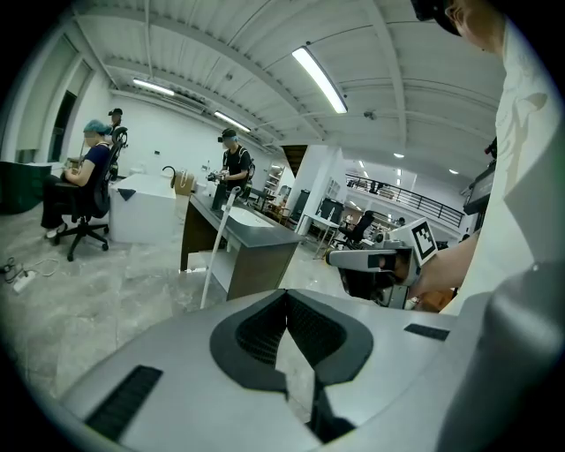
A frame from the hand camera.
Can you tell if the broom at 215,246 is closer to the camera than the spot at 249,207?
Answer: Yes
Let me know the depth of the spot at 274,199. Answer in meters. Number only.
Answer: 3.454
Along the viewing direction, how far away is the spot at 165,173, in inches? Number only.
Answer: 121.0
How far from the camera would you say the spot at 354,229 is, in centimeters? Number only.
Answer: 291.6
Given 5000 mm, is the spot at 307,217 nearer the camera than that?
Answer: Yes
